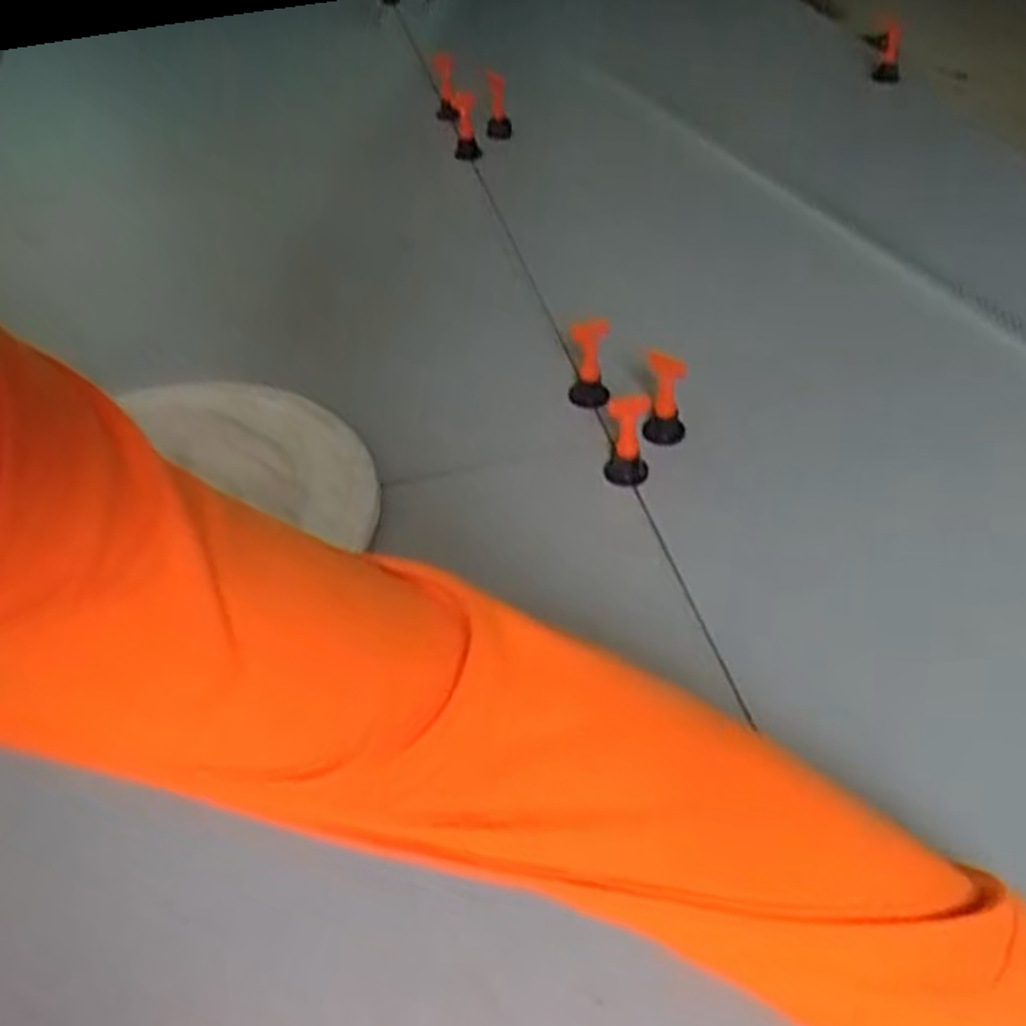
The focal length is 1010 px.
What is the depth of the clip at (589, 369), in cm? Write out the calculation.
Edge pixels: (589, 317), (588, 409)
Actual span ≈ 7.3 cm
Apparent span = √((589 − 588)² + (409 − 317)²) = 92 px
Distance from the camera = focal length × actual span ÷ apparent span = 1010 × 7.3 ÷ 92 = 80.1 cm
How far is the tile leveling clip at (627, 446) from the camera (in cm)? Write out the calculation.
Edge pixels: (628, 394), (625, 487)
Actual span ≈ 6.7 cm
Apparent span = √((628 − 625)² + (487 − 394)²) = 93 px
Distance from the camera = focal length × actual span ÷ apparent span = 1010 × 6.7 ÷ 93 = 72.8 cm
